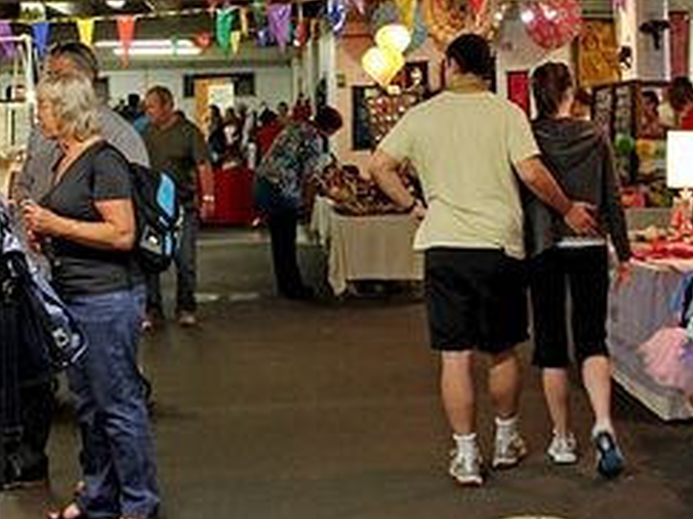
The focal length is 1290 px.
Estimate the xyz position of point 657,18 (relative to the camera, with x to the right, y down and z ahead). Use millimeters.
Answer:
(3312, -2560, 13331)

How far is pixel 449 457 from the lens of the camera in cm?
548

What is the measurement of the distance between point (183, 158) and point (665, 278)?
4.76 m

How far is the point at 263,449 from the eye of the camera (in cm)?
579

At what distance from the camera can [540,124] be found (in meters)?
5.25

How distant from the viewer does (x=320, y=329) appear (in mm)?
8942

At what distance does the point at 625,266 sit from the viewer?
5706 mm

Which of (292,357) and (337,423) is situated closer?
(337,423)

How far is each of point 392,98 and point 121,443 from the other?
1034cm

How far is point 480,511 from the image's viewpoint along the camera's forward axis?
4724 millimetres

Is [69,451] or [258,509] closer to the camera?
[258,509]

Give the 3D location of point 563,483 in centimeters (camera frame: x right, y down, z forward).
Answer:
(84, 86, 501)

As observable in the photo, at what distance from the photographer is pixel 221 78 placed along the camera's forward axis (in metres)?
26.1

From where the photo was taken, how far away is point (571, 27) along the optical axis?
44.1 ft

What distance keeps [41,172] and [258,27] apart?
11832 millimetres

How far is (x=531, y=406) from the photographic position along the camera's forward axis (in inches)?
250

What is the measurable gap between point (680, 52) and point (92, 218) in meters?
11.9

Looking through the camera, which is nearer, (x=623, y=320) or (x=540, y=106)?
(x=540, y=106)

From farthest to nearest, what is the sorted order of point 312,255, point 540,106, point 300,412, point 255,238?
point 255,238 → point 312,255 → point 300,412 → point 540,106

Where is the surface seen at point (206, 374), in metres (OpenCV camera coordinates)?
(-0.78, 0.64, 7.50)

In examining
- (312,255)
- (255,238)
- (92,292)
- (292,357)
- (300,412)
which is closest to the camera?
(92,292)

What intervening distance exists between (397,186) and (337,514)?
4.09 ft

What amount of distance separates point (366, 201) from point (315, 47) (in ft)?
24.7
